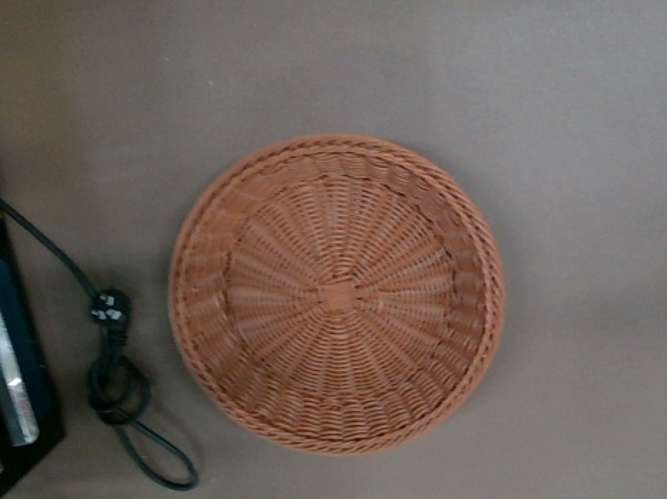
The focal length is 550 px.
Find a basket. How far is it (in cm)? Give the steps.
Location: (336, 270)
Endpoints: (171, 294), (502, 294)
Span in the image = 502 - 171 = 331 px
Actual span ≈ 28.7 cm
Depth = focal length * actual span / span in the image = 550 * 28.7 / 331 = 47.7 cm
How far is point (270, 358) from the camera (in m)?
0.521
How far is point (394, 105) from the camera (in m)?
0.490
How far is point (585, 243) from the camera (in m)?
0.522
